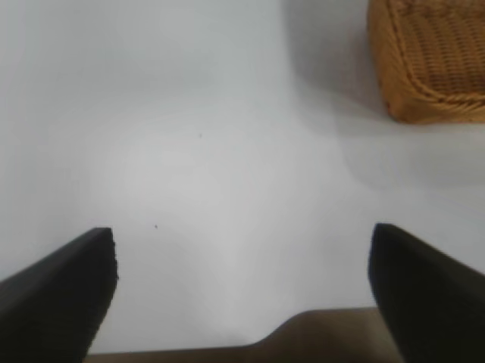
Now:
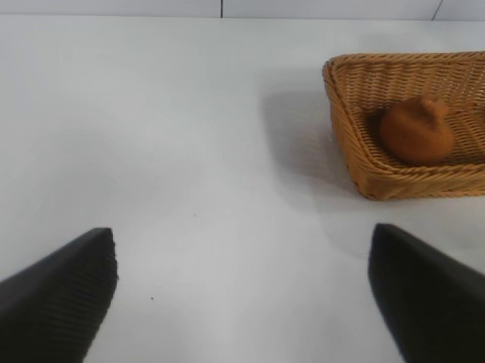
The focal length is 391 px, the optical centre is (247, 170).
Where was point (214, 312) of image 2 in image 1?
[220, 242]
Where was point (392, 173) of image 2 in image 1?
[436, 101]
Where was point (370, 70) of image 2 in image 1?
out of view
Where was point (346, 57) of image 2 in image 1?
out of view
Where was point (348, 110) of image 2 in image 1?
[393, 12]
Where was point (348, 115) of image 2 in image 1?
[392, 19]
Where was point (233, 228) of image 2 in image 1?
[244, 150]
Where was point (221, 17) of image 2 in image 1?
out of view
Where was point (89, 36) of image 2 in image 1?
out of view
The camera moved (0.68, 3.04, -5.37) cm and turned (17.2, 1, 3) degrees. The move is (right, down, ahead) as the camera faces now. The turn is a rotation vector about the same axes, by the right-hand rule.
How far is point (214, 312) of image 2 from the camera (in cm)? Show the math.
Same point in image 1: (220, 242)
Lens distortion: small
Corrected for the turn = (220, 242) rotated by (-17.2, -1, -3) degrees = (217, 377)
Disparity in y = 377 - 312 = 65 px
Pixels from centre = 377 - 170 = 207 px
Depth = (focal length · move down - pixels from centre · move ahead) / disparity = (391 · 3.04 - 207 · (-5.37)) / 65 = (1188.64 - (-1111.59)) / 65 = 2300.23 / 65 = 35.4 cm
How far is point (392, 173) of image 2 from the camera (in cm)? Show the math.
Same point in image 1: (436, 101)
Lens distortion: small
Corrected for the turn = (436, 101) rotated by (-17.2, -1, -3) degrees = (425, 210)
Disparity in y = 210 - 173 = 37 px
Pixels from centre = 210 - 170 = 40 px
Depth = (focal length · move down - pixels from centre · move ahead) / disparity = (391 · 3.04 - 40 · (-5.37)) / 37 = (1188.64 - (-214.8)) / 37 = 1403.44 / 37 = 37.9 cm
